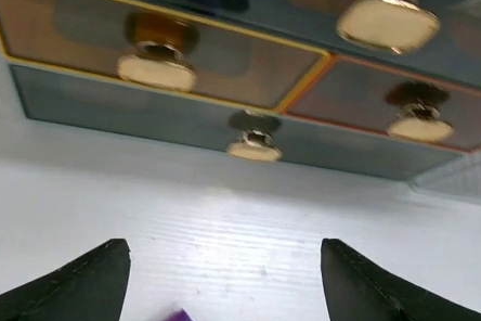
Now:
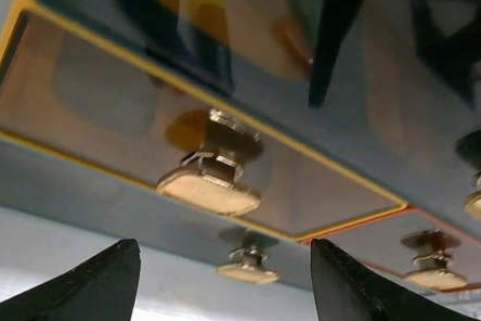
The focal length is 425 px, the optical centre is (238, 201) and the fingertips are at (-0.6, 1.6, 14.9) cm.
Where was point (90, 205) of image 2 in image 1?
[128, 115]
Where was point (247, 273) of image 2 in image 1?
[253, 151]
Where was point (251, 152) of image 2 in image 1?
[188, 37]
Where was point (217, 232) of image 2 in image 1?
[226, 120]
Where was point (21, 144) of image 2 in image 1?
[42, 66]
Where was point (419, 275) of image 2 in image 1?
[399, 126]
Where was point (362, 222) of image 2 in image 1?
[313, 81]
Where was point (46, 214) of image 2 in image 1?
[99, 127]
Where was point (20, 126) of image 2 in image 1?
[35, 53]
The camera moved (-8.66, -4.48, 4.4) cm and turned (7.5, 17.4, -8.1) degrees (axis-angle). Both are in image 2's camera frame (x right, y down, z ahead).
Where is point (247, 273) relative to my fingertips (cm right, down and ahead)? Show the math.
In image 1: (253, 151)
Lens distortion: small
Without the rotation = (253, 151) rotated by (-7.5, -17.4, 8.1) degrees = (125, 200)
Disparity in x = 125 - 247 = -122 px
Pixels from centre = 125 - 238 = -113 px
Depth = (focal length × move right - pixels from centre × move ahead) / disparity = (425 × (-8.66) - (-113) × 4.4) / (-122) = (-3680.5 - (-497.2)) / (-122) = -3183.3 / (-122) = 26.1 cm
Right of the camera = (x - centre x) × depth / focal length = (247 - 238) × 26.1 / 425 = 0.6 cm
Down from the camera = (y - centre y) × depth / focal length = (273 - 201) × 26.1 / 425 = 4.4 cm
From the fingertips = (right, down, depth) - fingertips = (0.6, 4.4, 26.1) - (-0.6, 1.6, 14.9) = (1.2, 2.8, 11.2) cm
Between the fingers? no
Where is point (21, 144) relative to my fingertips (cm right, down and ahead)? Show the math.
In image 1: (42, 66)
Lens distortion: small
Without the rotation = (42, 66) rotated by (-7.5, -17.4, 8.1) degrees = (-110, 64)
Disparity in x = -110 - 21 = -131 px
Pixels from centre = -110 - 238 = -348 px
Depth = (focal length × move right - pixels from centre × move ahead) / disparity = (425 × (-8.66) - (-348) × 4.4) / (-131) = (-3680.5 - (-1531.2)) / (-131) = -2149.3 / (-131) = 16.4 cm
Right of the camera = (x - centre x) × depth / focal length = (21 - 238) × 16.4 / 425 = -8.4 cm
Down from the camera = (y - centre y) × depth / focal length = (144 - 201) × 16.4 / 425 = -2.2 cm
From the fingertips = (right, down, depth) - fingertips = (-8.4, -2.2, 16.4) - (-0.6, 1.6, 14.9) = (-7.8, -3.8, 1.5) cm
Between the fingers? no
